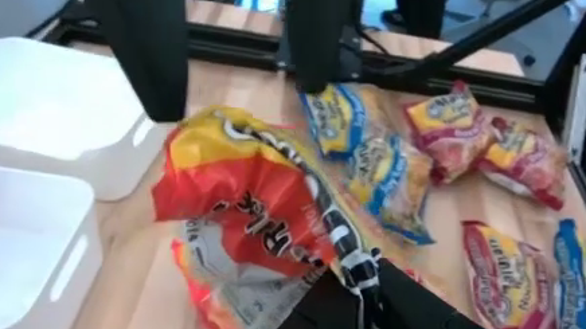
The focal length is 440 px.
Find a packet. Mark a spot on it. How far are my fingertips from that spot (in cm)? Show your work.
Where the fingertips would meet: at (361, 278), depth ≈ 11.0 cm
Packet: at (524, 160), depth ≈ 53.1 cm
Forward = object depth - fingertip depth = 53.1 - 11.0 = 42.1 cm
Right of the fingertips ≈ 23.9 cm
Down from the fingertips ≈ -7.1 cm
Total distance = sqrt(forward^2 + right^2 + down^2) = sqrt(42.1^2 + 23.9^2 + (-7.1)^2) = 48.9 cm
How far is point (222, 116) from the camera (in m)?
0.104
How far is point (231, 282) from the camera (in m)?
0.119
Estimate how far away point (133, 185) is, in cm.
46.5
